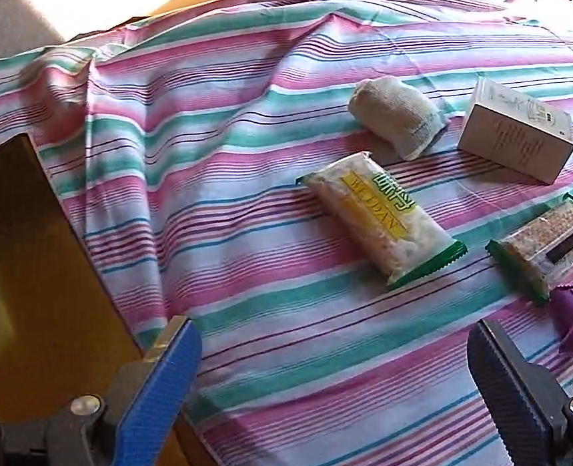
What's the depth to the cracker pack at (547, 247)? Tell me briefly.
About 0.248 meters from the camera.
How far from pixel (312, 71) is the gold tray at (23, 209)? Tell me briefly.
0.293 meters or so.
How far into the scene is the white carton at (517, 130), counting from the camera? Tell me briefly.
About 0.291 meters from the camera.
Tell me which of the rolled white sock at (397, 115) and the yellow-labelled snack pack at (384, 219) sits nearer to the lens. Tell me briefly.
That would be the yellow-labelled snack pack.
